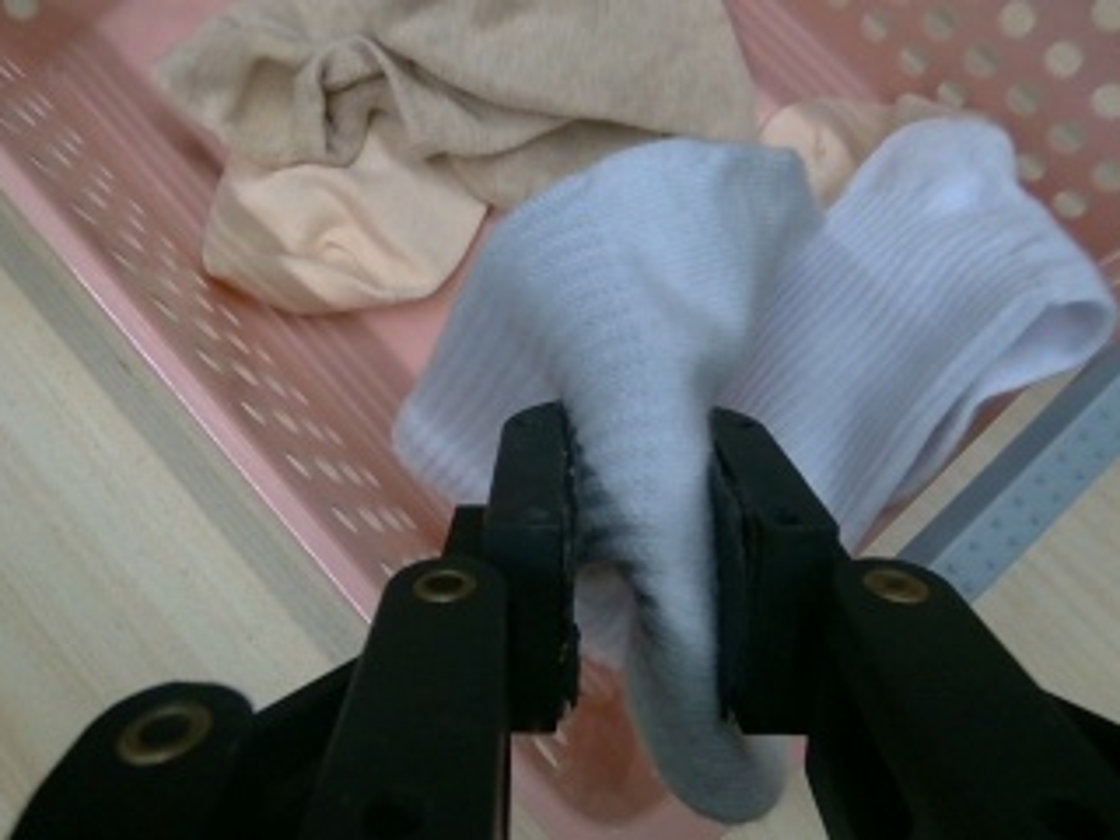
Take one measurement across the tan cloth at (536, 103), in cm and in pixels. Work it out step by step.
Real span ≈ 16.6 cm
Edge pixels: (180, 103), (754, 103)
Span in pixels = 754 - 180 = 574 px
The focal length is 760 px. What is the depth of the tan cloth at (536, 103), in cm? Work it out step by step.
Depth = focal length * real span / span in pixels = 760 * 16.6 / 574 = 22.0 cm
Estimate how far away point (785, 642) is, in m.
0.078
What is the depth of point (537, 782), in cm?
13.3
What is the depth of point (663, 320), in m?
0.101
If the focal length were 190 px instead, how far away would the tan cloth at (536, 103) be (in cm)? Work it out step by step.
Depth = focal length * real span / span in pixels = 190 * 16.6 / 574 = 5.5 cm
